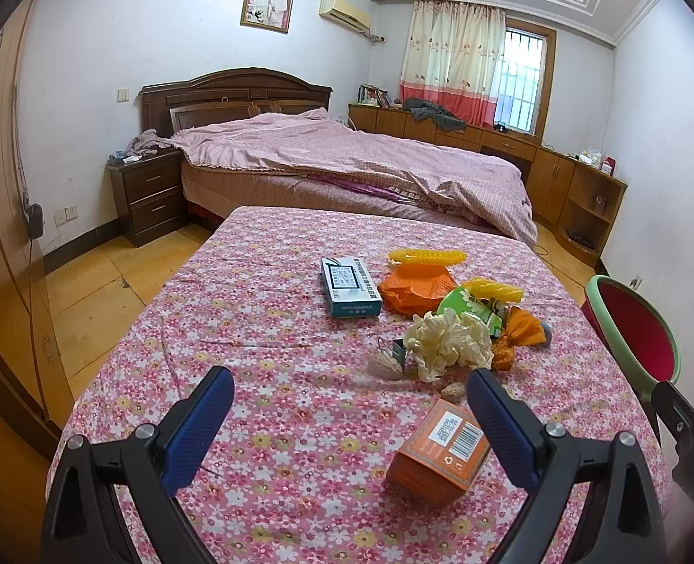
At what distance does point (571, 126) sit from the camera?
7.146 feet

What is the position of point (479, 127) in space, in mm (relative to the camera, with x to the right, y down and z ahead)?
(1422, -1685, 2600)

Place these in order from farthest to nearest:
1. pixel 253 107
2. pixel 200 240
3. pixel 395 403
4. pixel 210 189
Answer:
pixel 253 107
pixel 200 240
pixel 210 189
pixel 395 403

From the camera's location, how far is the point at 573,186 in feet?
6.50

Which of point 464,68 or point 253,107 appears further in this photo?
point 464,68

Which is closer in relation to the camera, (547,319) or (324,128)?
(547,319)

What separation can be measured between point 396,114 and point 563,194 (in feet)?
6.74

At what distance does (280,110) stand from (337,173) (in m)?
1.74

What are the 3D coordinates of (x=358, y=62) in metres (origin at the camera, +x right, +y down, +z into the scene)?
(0.127, -2.803, 2.942)

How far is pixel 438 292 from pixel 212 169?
144.2 cm

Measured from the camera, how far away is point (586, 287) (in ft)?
1.11

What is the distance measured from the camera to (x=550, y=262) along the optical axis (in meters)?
1.80

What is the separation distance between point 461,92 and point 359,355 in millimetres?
3595

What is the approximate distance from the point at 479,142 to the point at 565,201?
1119 mm

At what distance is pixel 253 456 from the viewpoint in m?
0.16

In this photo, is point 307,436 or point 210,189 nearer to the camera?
point 307,436

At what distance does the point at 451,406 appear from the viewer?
0.489 feet

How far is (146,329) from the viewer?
0.778 feet

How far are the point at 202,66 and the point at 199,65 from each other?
3.3 cm

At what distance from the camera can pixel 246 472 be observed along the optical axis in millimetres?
150

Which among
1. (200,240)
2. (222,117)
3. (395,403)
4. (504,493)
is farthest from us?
(222,117)

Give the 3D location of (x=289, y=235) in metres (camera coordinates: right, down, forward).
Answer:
(-0.087, -0.070, 0.428)

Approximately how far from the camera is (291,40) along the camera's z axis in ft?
6.66
